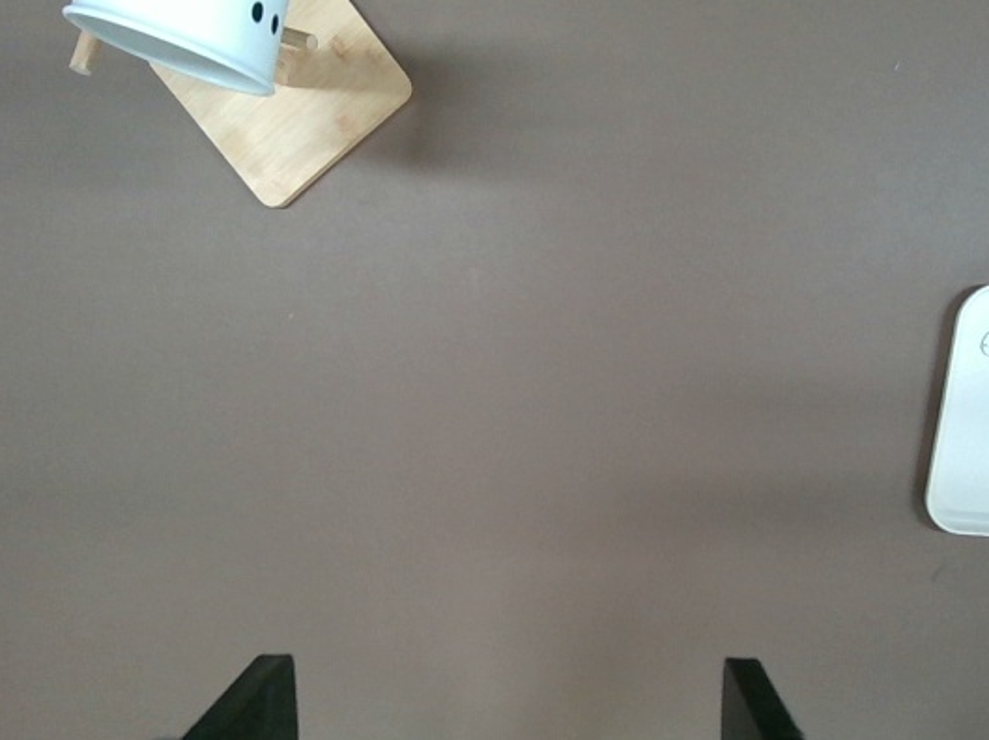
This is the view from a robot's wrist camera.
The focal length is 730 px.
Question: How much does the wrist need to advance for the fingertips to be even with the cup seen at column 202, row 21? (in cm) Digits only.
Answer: 18.3

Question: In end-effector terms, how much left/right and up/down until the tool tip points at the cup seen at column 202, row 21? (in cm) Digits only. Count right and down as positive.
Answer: [-15.1, -23.0]

